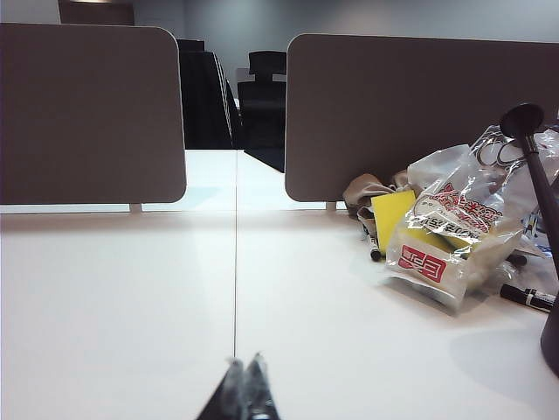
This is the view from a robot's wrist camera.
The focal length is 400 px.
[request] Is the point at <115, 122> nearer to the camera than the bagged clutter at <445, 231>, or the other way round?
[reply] The bagged clutter at <445, 231>
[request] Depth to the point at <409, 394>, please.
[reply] 0.355 meters
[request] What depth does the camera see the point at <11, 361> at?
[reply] 0.379 meters
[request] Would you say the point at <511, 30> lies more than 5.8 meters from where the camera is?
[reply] No
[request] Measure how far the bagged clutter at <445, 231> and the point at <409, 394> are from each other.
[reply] 0.225 meters
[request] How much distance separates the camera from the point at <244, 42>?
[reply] 5.997 meters
